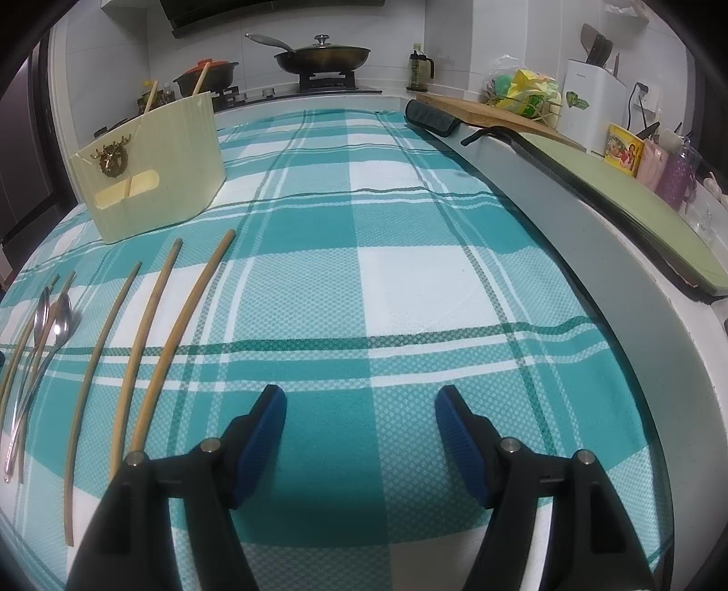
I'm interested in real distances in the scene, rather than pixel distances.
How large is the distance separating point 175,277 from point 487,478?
0.721 ft

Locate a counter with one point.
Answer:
(607, 284)

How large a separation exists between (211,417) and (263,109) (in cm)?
73.0

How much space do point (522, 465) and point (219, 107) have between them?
1.030m

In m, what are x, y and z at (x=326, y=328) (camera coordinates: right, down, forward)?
(-0.017, 0.007, 0.145)

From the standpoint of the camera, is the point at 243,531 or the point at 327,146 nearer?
the point at 243,531

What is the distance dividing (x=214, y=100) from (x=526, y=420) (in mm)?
1114

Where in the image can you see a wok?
(321,57)

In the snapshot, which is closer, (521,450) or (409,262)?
(521,450)

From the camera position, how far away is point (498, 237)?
20.5cm

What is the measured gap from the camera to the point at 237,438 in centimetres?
7.7

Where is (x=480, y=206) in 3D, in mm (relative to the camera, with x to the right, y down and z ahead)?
(118, -105, 239)

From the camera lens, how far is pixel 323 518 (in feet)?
0.278

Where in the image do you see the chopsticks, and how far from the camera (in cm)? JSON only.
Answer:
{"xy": [175, 331], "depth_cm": 14.3}

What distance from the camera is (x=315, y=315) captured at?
151 mm

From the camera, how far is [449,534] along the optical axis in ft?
0.255

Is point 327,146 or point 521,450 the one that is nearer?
point 521,450

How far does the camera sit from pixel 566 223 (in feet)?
0.511

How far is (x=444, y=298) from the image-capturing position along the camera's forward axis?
158 mm

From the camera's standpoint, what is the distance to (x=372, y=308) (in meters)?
0.154
